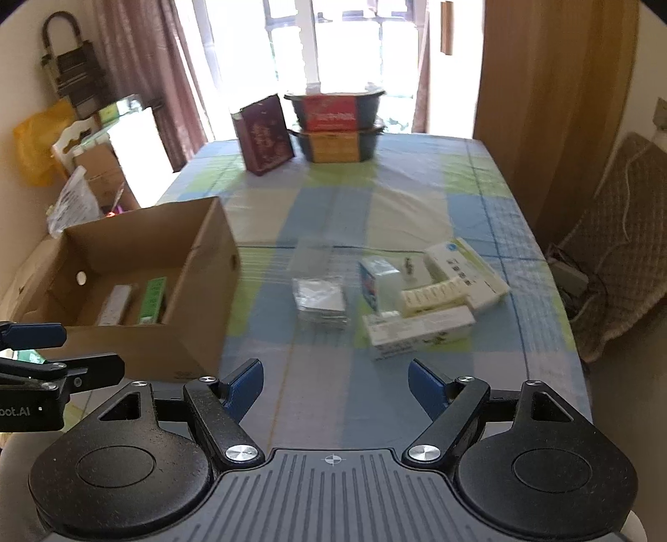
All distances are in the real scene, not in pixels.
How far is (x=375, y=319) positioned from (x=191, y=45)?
5.705 ft

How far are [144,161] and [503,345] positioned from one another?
1.488 meters

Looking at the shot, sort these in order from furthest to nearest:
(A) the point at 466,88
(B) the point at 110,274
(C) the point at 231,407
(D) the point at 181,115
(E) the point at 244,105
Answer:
(D) the point at 181,115 > (A) the point at 466,88 > (E) the point at 244,105 > (B) the point at 110,274 > (C) the point at 231,407

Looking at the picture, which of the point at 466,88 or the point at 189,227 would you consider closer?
the point at 189,227

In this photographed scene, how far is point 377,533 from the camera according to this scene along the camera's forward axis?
0.038m

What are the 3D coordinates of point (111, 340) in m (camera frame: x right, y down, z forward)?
(-0.236, 0.055, 0.271)

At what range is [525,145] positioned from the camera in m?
0.687

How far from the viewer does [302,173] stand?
2.078 feet

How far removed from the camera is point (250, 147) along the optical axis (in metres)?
0.587

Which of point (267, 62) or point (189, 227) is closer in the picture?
point (189, 227)

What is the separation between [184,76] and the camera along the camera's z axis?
1.218 meters

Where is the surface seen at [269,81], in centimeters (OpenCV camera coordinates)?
(-37.6, -125.4, 155.3)

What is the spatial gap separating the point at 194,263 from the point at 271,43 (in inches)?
69.58

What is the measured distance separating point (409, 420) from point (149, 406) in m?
0.289

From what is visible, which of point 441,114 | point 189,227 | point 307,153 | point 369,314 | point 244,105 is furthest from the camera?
point 441,114

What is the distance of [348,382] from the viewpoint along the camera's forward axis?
1.116 feet

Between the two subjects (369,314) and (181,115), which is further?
(181,115)

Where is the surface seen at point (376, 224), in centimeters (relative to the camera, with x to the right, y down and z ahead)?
(7.4, -10.8, 50.9)

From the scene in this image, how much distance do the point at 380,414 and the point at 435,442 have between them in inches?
10.67

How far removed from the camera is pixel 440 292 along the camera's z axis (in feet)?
1.174

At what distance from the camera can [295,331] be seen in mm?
389

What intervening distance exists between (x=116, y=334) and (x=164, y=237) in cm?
21.0

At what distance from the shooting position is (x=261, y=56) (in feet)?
4.706
